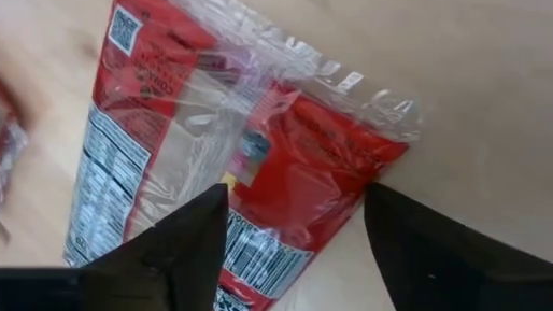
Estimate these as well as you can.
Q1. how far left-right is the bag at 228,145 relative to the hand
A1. 0.019 m left

